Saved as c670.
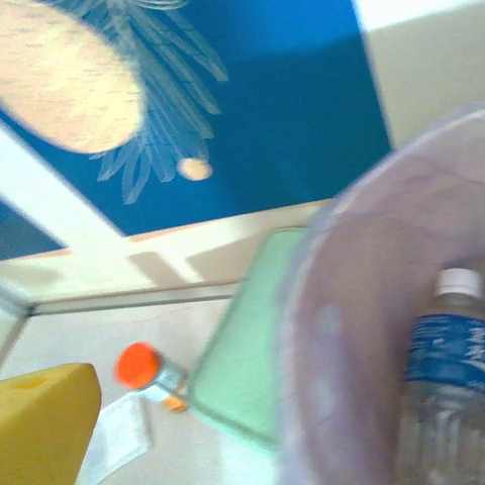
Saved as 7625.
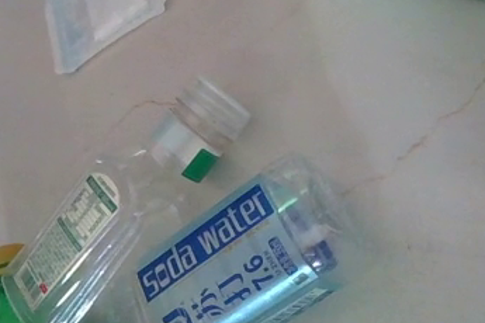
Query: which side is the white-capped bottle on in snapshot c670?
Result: right
